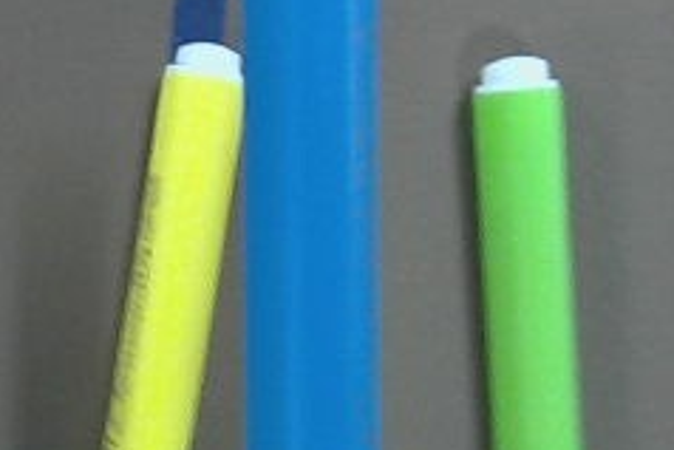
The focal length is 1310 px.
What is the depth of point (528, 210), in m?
0.253
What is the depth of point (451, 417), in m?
0.264
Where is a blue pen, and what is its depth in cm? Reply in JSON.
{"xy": [312, 270], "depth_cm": 13.4}
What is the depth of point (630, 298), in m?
0.264
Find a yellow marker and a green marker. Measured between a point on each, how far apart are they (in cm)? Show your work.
Yellow marker: at (151, 397), depth ≈ 24.0 cm
Green marker: at (533, 386), depth ≈ 25.4 cm
Gap in the image plane ≈ 7.4 cm
Depth gap = 25.4 - 24.0 = 1.4 cm
Total distance = √(gap in the image plane² + depth gap²) = √(7.4² + 1.4²) = 7.5 cm
